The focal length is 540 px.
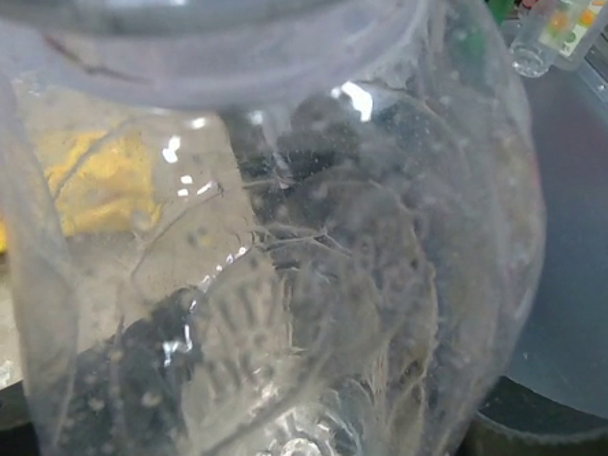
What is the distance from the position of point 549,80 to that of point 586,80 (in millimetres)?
68

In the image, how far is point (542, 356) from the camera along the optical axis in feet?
1.579

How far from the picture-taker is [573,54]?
2.515 ft

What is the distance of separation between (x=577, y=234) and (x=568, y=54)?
335 mm

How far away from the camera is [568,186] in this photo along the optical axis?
2.058 ft

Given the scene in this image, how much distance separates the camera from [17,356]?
0.410 m

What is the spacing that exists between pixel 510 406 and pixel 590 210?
619mm

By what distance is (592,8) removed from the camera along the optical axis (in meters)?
0.706

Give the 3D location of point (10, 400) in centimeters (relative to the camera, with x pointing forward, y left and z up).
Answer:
(7.9, 4.3, -2.5)

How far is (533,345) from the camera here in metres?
0.487

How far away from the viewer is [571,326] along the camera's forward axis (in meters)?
0.507

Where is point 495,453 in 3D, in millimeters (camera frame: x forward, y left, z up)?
(53, -19, -22)

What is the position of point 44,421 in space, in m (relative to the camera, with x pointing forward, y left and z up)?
(0.067, 0.032, -0.024)

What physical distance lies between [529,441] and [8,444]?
0.167ft

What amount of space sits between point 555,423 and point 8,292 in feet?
1.524

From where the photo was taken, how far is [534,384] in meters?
0.464

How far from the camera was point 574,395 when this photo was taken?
18.25 inches
